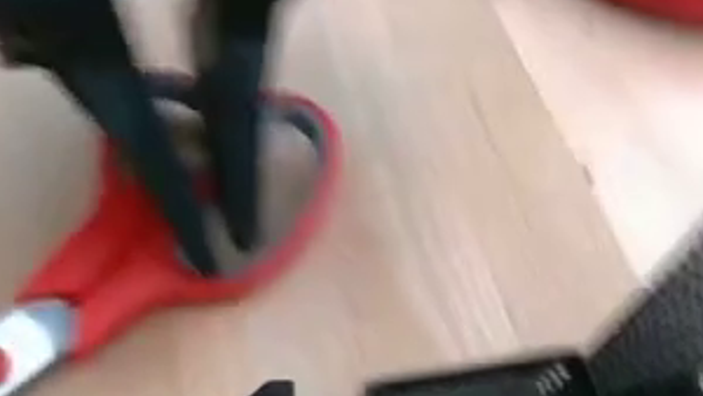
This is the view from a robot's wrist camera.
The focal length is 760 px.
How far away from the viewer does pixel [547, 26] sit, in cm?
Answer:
30
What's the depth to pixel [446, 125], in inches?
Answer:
10
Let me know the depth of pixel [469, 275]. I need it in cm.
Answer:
22
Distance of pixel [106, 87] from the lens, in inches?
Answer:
7
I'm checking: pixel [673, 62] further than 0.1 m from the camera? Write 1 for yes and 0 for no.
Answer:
1
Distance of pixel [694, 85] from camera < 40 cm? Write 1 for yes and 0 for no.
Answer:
1
